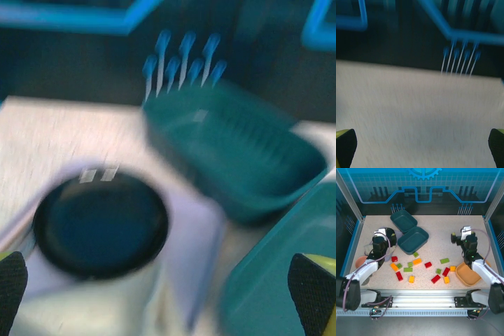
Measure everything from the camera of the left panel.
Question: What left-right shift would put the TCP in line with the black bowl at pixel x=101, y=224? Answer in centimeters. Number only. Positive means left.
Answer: 6.4

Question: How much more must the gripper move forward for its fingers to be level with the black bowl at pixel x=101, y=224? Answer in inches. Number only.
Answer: 7.0

